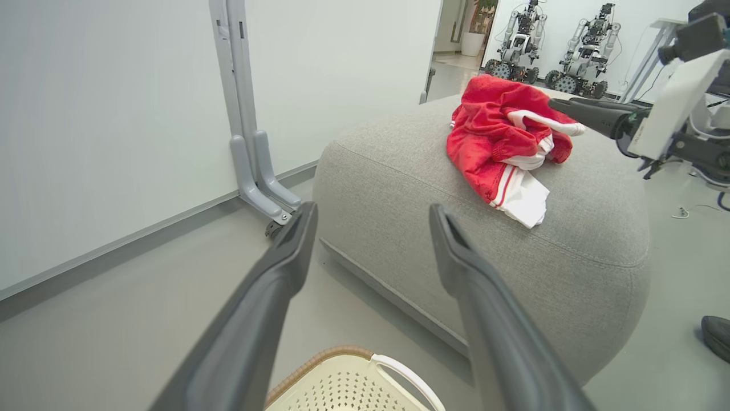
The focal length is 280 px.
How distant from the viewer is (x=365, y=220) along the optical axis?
483 mm

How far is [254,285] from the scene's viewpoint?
0.222 feet

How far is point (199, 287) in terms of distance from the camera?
0.60 meters

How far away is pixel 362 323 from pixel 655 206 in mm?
1313

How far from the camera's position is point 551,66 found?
3312mm

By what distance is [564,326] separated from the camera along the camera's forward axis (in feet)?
1.09

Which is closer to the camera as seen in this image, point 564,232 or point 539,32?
point 564,232

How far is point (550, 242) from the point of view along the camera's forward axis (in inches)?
13.38

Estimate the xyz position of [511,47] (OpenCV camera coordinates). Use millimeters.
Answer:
(1639, -1693, 3120)

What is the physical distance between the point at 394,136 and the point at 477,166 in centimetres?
18.7

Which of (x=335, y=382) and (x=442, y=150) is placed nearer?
(x=335, y=382)

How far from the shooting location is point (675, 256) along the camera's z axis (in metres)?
0.85

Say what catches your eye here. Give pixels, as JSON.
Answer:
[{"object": "dark shoe", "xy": [716, 337]}]

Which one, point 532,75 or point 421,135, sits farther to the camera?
point 532,75

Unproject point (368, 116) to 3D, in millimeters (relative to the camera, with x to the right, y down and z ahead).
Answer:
(7, -325, 1140)

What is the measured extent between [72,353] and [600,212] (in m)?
0.87

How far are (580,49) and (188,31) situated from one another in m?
3.90

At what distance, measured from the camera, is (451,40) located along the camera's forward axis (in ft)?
14.87
